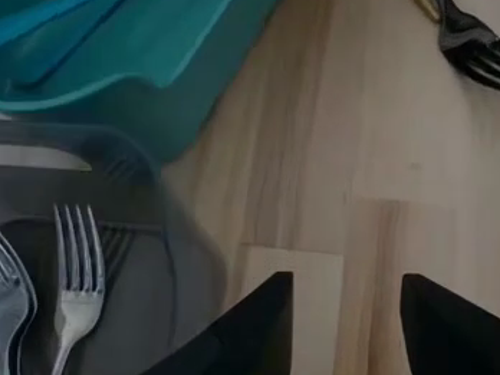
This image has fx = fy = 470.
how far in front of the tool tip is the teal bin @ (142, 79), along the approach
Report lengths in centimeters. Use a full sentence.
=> In the gripper's forward direction, the gap from the tips to the teal bin @ (142, 79) measures 6.1 cm.
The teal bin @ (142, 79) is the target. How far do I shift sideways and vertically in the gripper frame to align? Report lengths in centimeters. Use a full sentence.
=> The gripper should go 6.6 cm to the left and 4.6 cm up.
